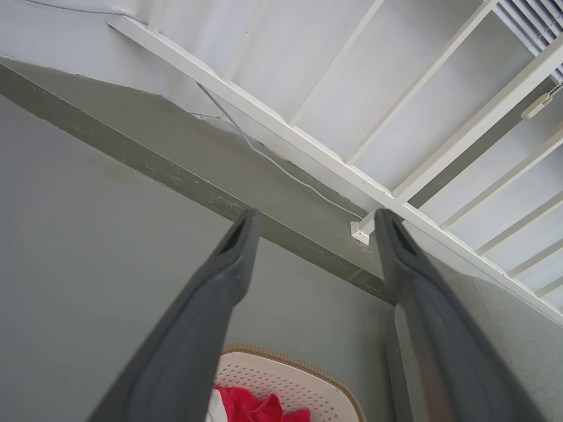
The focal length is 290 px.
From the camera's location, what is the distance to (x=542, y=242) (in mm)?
942

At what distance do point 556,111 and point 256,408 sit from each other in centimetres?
109.9

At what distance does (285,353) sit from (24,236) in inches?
19.90

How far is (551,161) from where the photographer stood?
0.824 m

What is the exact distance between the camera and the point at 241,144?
0.897m

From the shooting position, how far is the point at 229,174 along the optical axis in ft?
2.517

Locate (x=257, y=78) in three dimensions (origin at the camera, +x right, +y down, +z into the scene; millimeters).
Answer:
(-75, -416, 897)

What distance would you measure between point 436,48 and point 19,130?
1.051 meters

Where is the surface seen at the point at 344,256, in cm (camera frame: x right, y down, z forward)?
(17.8, 12.9, 80.6)

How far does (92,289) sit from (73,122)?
0.388 meters

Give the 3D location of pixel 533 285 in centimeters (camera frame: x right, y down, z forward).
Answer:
(96.5, 28.8, 100.7)

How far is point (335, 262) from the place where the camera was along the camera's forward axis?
2.648 feet

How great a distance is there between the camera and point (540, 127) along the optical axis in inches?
31.60

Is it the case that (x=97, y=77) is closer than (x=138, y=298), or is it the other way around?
(x=138, y=298)

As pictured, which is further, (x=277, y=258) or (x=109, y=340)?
(x=277, y=258)

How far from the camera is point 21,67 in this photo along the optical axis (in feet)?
1.996

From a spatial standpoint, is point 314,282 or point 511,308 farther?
point 314,282

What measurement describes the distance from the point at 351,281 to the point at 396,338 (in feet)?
0.704

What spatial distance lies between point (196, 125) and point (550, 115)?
106.0 centimetres

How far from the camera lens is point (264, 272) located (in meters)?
0.708

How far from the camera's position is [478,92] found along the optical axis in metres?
0.839
